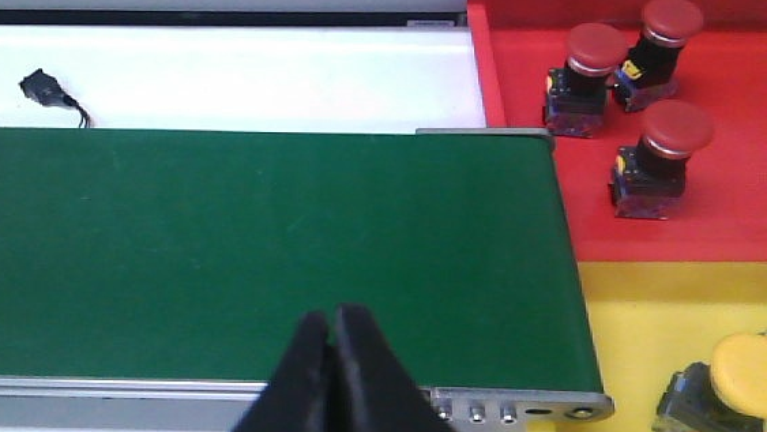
**Question:** fingertips to the red button at pixel column 677, row 126 under 20 inches? True or false?
**Answer:** true

**Question:** Determine if the end effector, advanced 4 inches along its pointing direction, would still be short of the yellow button at pixel column 737, row 369. True or false?
**Answer:** true

**Question:** Before approaching the yellow button at pixel column 737, row 369, how far must I move horizontally and vertically to be lined up?
**Answer:** The offset is 6.8 inches right and 4.3 inches down.

